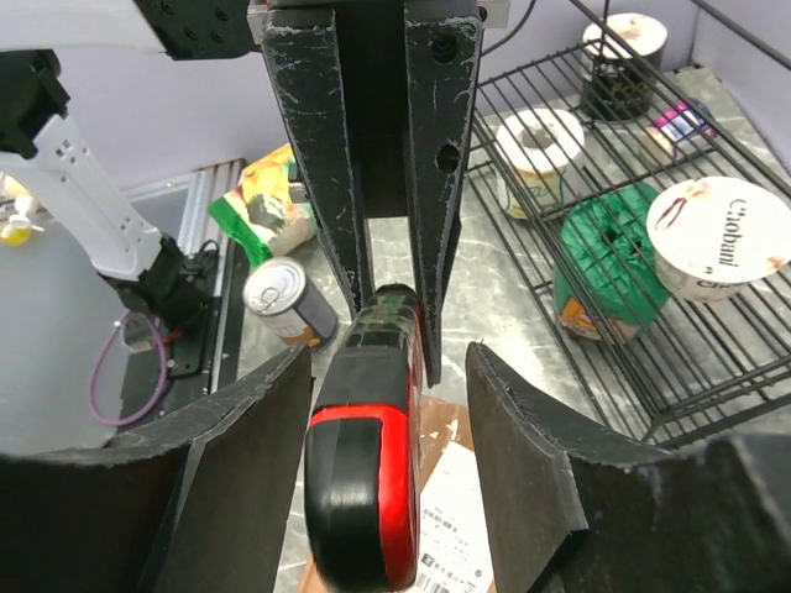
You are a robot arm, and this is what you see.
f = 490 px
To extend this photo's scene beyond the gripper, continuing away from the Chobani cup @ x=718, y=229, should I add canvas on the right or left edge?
left

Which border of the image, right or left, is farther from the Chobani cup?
left

